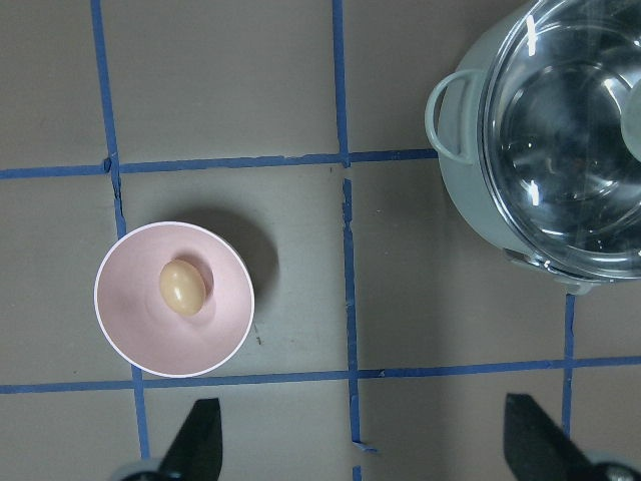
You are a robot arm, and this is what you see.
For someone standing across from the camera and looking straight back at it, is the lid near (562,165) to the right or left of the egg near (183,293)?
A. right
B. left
B
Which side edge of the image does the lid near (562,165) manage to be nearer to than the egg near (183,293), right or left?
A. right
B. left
A
